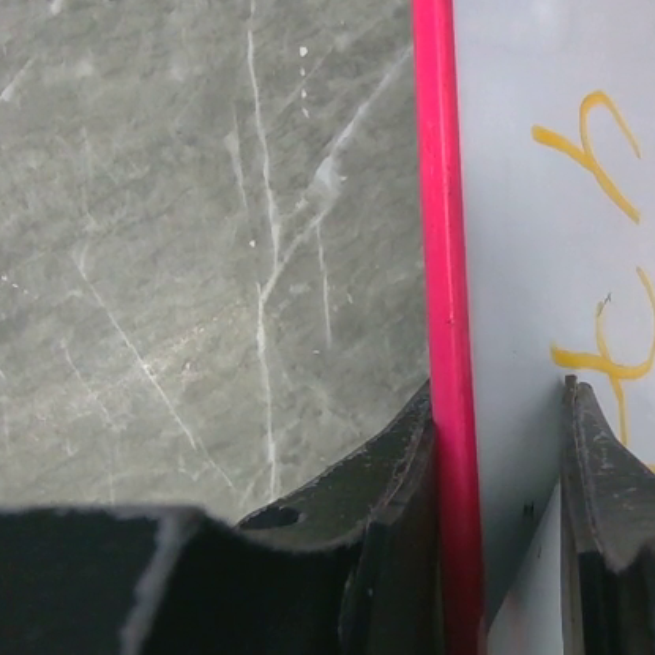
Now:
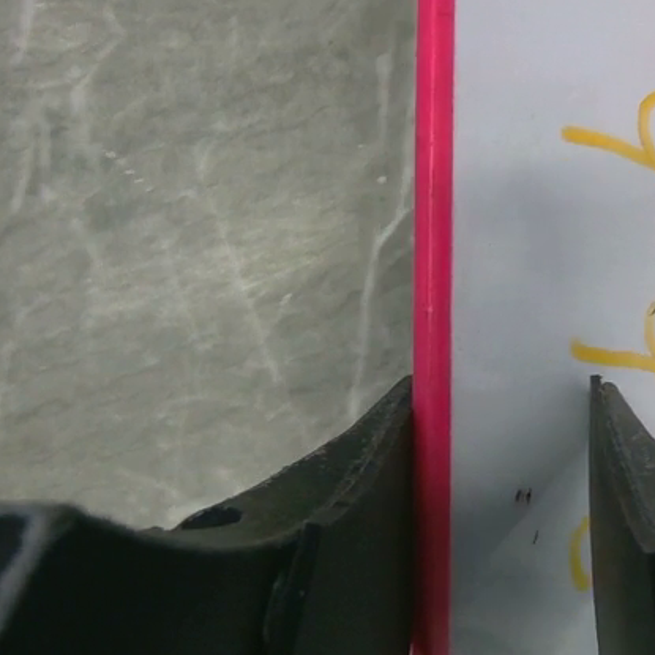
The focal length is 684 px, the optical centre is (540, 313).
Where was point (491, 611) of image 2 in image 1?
hidden
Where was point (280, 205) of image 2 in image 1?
[163, 284]
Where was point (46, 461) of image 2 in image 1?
out of view
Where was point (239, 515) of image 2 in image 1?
on the gripper
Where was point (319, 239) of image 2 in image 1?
[207, 306]
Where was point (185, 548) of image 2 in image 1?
on the gripper
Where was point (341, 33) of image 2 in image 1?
[188, 120]
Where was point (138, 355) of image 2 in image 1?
[58, 447]
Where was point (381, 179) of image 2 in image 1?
[252, 240]
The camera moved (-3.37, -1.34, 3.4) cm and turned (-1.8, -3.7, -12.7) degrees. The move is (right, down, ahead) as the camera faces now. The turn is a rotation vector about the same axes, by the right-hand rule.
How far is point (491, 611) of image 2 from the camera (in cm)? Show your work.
Match in image 1: hidden, so can't triangulate
Depth by eye: about 13.6 cm
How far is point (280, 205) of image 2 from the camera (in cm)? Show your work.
Match in image 1: (163, 284)
Lens distortion: small
Corrected for the turn = (163, 284) rotated by (1.8, 3.7, 12.7) degrees = (234, 189)
Disparity in x = 234 - 280 = -46 px
Pixels from centre = 234 - 540 = -306 px
Depth = (focal length * move right - pixels from centre * move ahead) / disparity = (684 * (-3.37) - (-306) * 3.4) / (-46) = (-2305.08 - (-1040.4)) / (-46) = -1264.68 / (-46) = 27.5 cm
